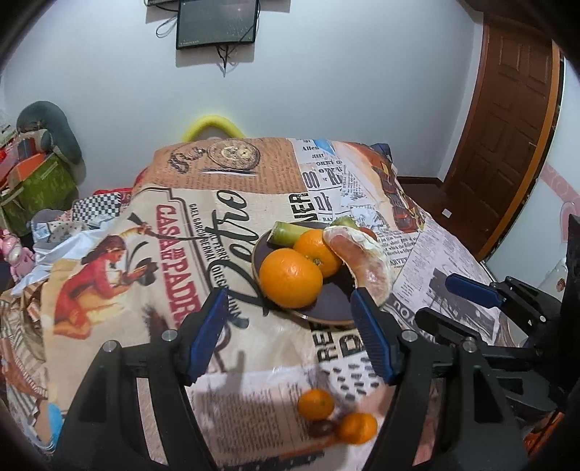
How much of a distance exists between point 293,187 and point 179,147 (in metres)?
0.305

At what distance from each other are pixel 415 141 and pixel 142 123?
1.971 metres

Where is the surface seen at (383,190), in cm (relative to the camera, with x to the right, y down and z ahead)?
(20.7, -9.6, 46.3)

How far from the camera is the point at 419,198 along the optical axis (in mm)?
1676

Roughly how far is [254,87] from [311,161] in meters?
0.819

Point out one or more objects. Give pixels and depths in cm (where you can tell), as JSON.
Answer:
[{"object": "dark plate", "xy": [326, 308], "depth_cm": 24.6}, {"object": "peeled grapefruit wedge", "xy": [366, 266], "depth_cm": 23.5}, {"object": "dark grape", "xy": [321, 428]}, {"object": "green stalk", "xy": [286, 232], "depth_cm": 29.7}, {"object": "wooden door", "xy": [508, 127]}]

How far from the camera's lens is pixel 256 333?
0.724 ft

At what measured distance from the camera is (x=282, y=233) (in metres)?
0.295

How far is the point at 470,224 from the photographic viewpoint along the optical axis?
4.903 feet

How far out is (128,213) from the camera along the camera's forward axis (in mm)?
292

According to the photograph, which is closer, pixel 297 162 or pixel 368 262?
pixel 368 262

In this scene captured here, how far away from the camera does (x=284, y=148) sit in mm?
541

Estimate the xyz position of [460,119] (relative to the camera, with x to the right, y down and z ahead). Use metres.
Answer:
(1.566, -1.060, 1.409)

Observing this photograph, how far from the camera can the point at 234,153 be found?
0.496 metres

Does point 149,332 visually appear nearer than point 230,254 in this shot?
Yes

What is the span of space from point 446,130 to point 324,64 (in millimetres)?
1342

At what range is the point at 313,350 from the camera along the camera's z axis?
0.716ft

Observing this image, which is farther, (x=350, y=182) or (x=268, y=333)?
(x=350, y=182)
